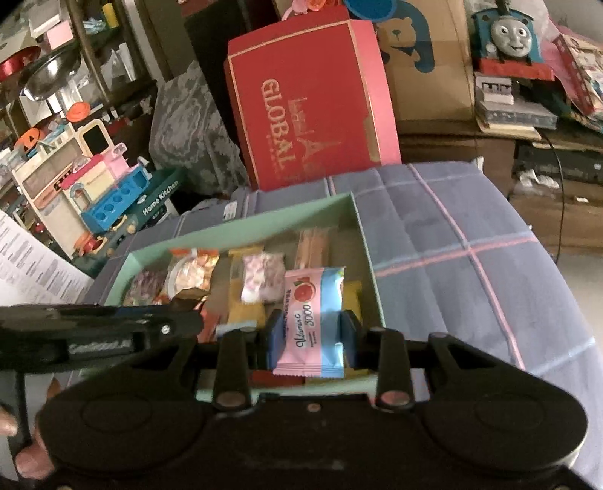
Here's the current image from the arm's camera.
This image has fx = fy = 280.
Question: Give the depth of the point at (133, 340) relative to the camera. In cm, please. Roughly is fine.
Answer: ~11 centimetres

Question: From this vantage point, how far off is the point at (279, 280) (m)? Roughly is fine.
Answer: ~0.33 metres

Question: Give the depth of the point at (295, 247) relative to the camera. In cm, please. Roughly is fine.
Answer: ~39 centimetres

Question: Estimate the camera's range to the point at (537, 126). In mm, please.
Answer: ~433 millimetres

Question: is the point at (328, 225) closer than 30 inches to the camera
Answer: yes

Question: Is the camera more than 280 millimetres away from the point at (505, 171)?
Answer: yes

